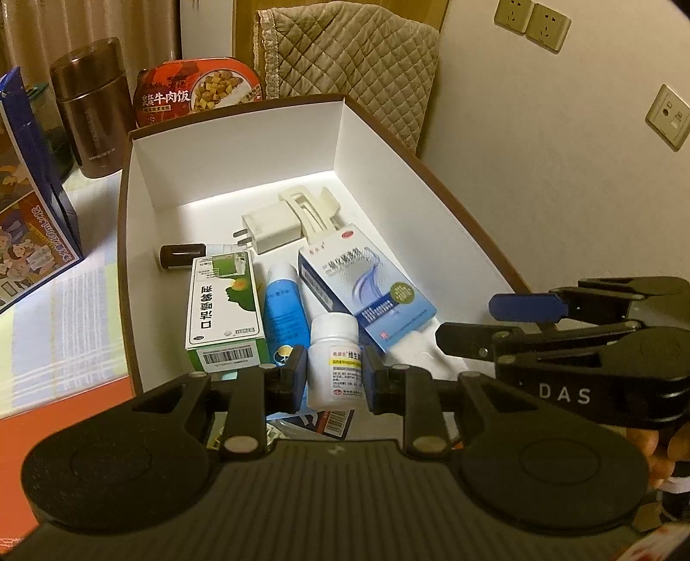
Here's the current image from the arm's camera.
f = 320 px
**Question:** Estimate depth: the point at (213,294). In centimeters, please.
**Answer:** About 23.8 centimeters

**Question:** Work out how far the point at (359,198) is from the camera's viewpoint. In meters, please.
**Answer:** About 0.380 meters

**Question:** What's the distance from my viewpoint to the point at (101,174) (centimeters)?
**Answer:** About 36.6 centimeters

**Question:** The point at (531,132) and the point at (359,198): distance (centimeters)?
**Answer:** About 47.2 centimeters

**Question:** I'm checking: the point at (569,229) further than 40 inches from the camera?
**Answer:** No

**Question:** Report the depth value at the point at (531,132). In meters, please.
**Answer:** About 0.547 meters

